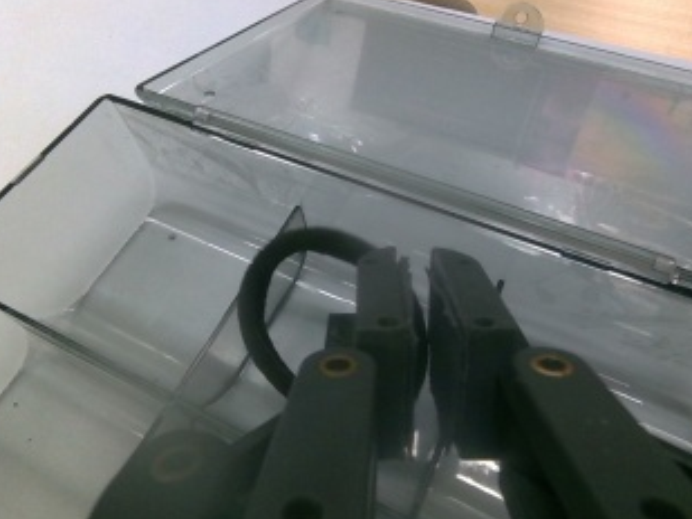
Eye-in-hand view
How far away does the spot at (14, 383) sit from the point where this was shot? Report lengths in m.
Roughly 0.144 m.
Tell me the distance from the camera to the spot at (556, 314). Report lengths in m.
Roughly 0.121 m.
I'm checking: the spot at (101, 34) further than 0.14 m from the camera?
Yes.
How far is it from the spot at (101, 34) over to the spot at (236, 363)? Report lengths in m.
Roughly 0.178 m.
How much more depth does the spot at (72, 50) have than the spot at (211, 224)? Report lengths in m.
Roughly 0.060 m.
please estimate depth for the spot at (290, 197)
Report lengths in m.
Roughly 0.139 m.
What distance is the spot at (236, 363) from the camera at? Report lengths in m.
Roughly 0.140 m.
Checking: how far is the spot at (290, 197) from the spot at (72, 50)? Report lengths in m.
Roughly 0.156 m.
